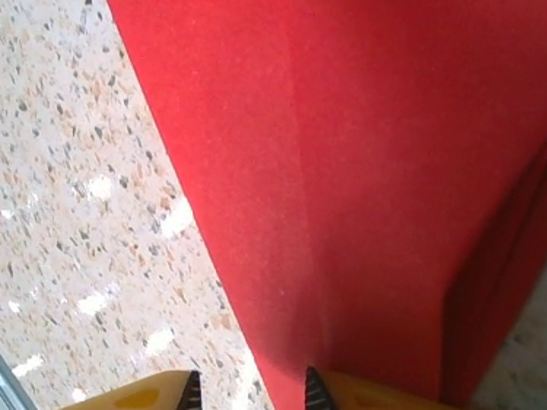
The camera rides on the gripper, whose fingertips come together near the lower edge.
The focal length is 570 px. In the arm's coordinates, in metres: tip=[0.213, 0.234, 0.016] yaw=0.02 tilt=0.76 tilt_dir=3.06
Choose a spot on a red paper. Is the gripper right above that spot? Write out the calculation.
Red paper: at (393, 75)
Where the gripper would land: (298, 366)
Error right in the picture ≈ 0.015 m
Error up in the picture ≈ 0.054 m
Picture right, in the arm's axes = (cos(yaw), sin(yaw)) = (cos(0.02), sin(0.02)) = (1.000, 0.020)
Picture up, in the arm's axes = (-sin(yaw), cos(yaw)) = (-0.020, 1.000)
Move = error right × picture right + error up × picture up = 0.015 × (1.000, 0.020) + 0.054 × (-0.020, 1.000) = (0.014, 0.054) m
New position = tip + move = (0.213, 0.234) + (0.014, 0.054) = (0.227, 0.288) m
Distance to move = √(0.014² + 0.054²) = 0.056 m
Lined up (within 0.02 m)? 0.056 ≥ 0.02, so no
